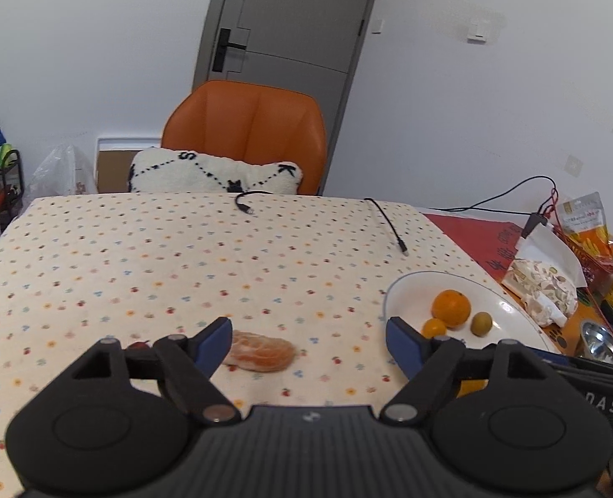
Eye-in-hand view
The range from the camera to the surface at (367, 376) is 242 millimetres.
The distance between the lens and the surface at (186, 320) is 249 millimetres.
Comparing how far the surface at (194, 496) and the surface at (402, 133) are from the camera, the farther is the surface at (402, 133).
The distance from the camera to the surface at (571, 202) exceeds that to the surface at (231, 428) by 536 millimetres.
The depth at the surface at (499, 133) is 848 millimetres.
